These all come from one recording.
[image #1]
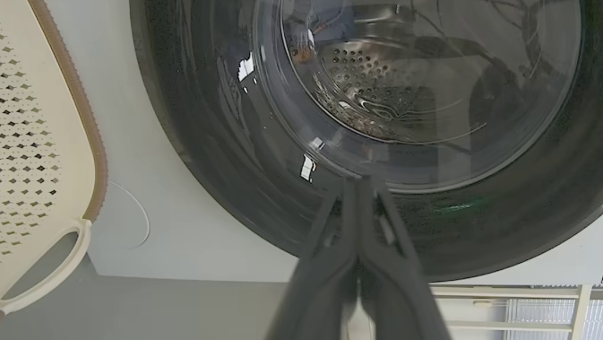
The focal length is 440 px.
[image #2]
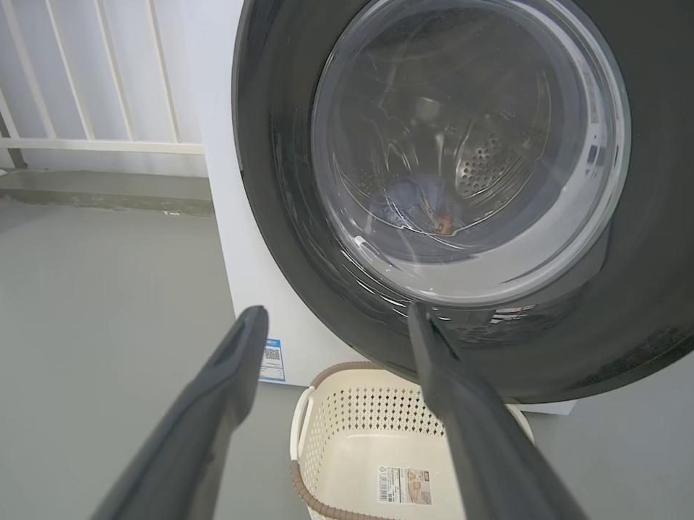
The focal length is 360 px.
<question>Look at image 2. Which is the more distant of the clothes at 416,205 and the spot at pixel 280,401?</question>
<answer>spot at pixel 280,401</answer>
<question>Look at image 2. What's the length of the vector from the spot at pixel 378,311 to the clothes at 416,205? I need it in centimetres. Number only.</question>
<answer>14.6</answer>
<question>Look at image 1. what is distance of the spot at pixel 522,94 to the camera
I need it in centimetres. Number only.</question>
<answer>36.6</answer>
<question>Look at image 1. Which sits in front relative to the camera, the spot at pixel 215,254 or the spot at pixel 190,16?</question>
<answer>spot at pixel 190,16</answer>
